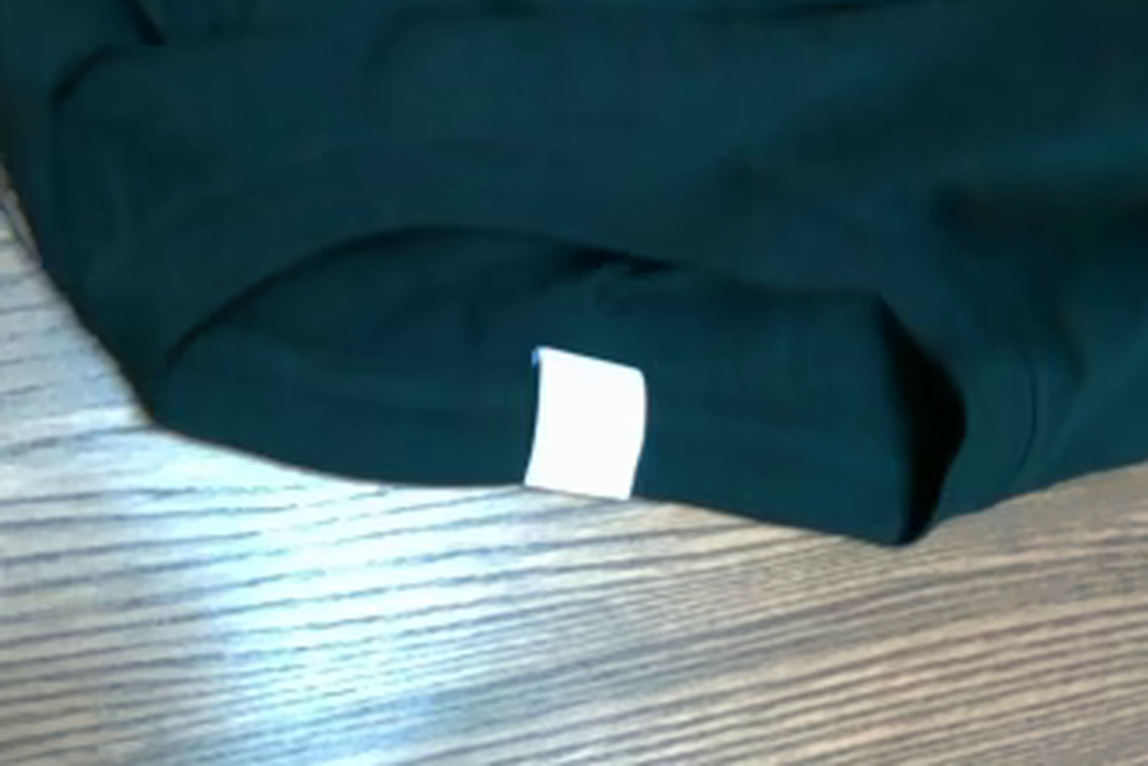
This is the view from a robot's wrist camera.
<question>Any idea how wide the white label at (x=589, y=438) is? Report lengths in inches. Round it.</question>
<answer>1</answer>
